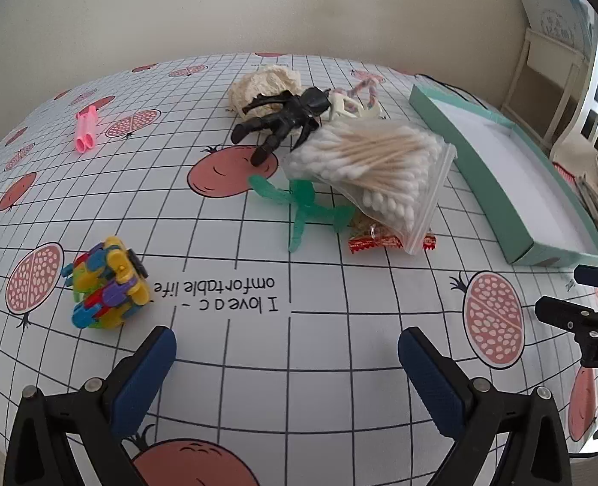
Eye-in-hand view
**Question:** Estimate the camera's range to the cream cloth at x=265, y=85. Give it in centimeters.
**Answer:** I'd say 22.1 cm.

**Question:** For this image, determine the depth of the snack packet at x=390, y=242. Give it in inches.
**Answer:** The snack packet at x=390, y=242 sits about 5.5 in away.

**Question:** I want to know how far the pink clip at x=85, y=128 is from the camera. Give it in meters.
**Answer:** It's roughly 0.201 m from the lens.

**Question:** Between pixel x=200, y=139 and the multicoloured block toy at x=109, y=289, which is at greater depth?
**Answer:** That's pixel x=200, y=139.

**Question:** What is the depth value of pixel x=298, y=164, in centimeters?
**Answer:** Estimated at 14.0 cm.

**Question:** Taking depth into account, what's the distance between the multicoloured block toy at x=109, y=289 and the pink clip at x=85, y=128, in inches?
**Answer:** They're about 9.6 in apart.

